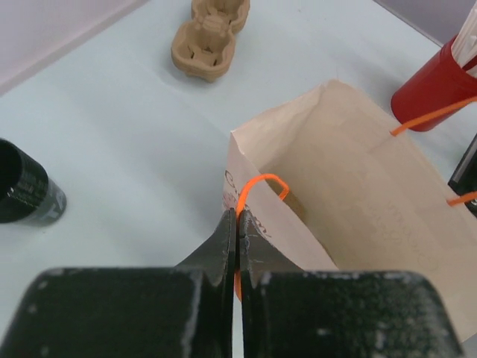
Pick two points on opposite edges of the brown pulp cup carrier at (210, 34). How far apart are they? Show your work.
True span ≈ 10.1 cm
Edges: (181, 24), (235, 43)
Apparent span = √((235 − 181)² + (43 − 24)²) = 57 px
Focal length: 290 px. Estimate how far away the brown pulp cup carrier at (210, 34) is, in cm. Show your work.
Distance from the camera = focal length × true span / apparent span = 290 × 10.1 / 57 = 51.4 cm
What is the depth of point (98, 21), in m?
0.575
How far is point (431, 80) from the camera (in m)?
0.497
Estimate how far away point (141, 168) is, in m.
0.484
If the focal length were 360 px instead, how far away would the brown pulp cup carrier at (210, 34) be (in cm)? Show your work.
Distance from the camera = focal length × true span / apparent span = 360 × 10.1 / 57 = 63.8 cm
